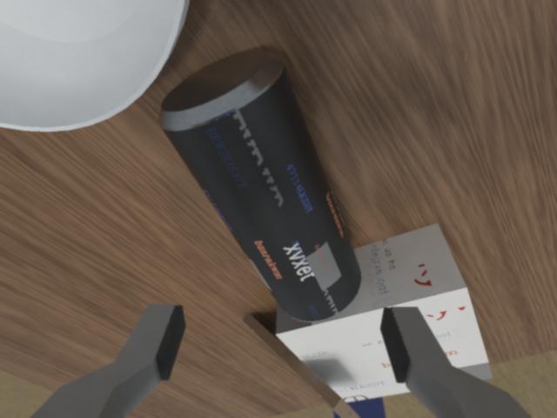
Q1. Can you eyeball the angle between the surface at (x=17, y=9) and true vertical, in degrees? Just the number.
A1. 90

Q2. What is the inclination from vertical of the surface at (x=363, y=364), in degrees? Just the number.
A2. 90

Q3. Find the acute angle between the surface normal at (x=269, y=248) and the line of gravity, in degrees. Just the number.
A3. 8

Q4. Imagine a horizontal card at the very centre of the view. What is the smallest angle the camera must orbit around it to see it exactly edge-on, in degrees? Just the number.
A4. 49

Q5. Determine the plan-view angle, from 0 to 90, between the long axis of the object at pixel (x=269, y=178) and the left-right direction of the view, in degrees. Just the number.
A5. 68

